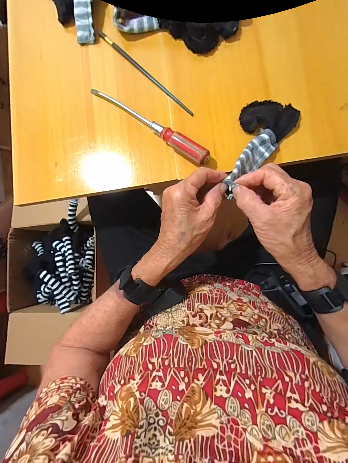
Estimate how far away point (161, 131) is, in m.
0.315
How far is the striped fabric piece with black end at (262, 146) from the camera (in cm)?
28.6
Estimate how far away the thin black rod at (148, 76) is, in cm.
34.4
